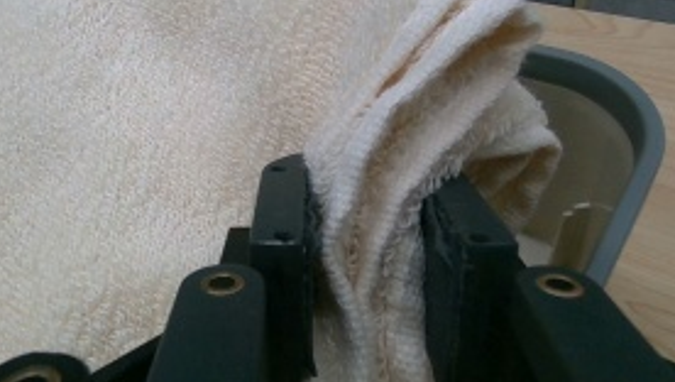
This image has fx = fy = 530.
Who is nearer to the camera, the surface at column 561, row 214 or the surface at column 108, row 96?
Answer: the surface at column 108, row 96
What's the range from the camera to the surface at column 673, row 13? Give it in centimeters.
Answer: approx. 124.8 centimetres
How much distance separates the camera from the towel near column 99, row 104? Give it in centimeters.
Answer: approx. 9.7 centimetres
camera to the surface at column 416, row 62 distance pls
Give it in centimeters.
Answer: approx. 7.7 centimetres
